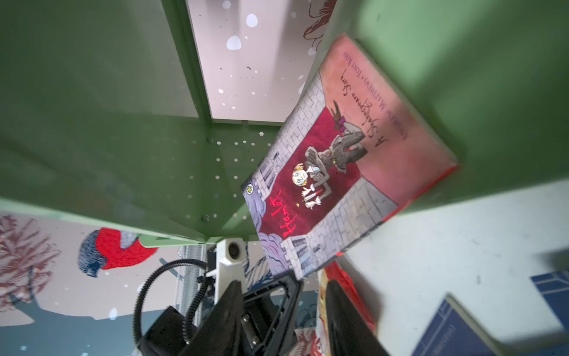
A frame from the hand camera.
### You're trying to reach the cover at 323,172. Move left or right?
Confirmed: right.

### Teleop check — nudging the hand 21cm forward, would it still be short of the cover at 323,172? Reply YES or NO.
NO

### Self-check: in my camera frame, up or down to aim at the cover at 323,172?
Up from the camera's view.

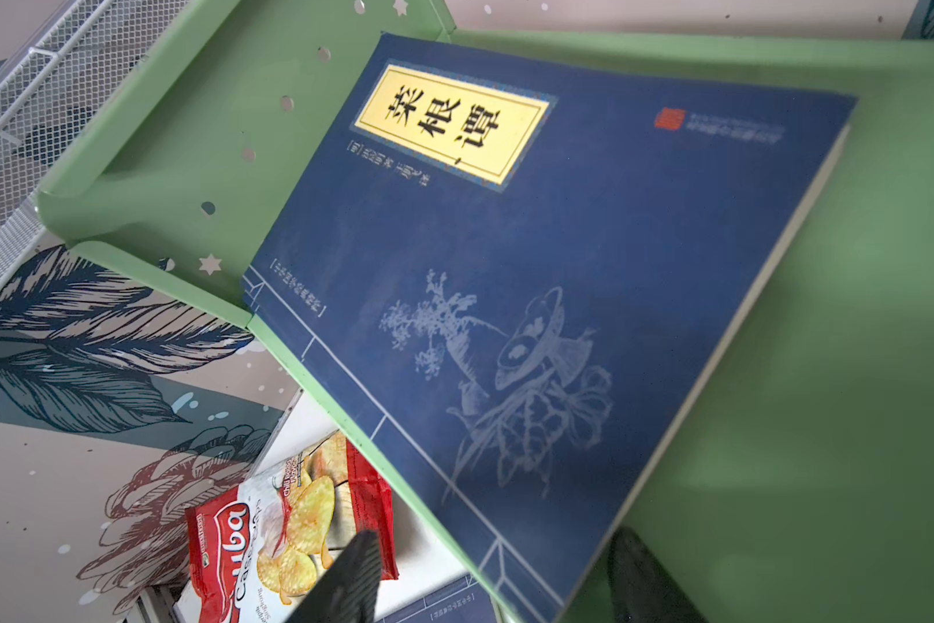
### Self-check: in my camera frame, up or down to aim at the blue book at 528,296?
Up from the camera's view.

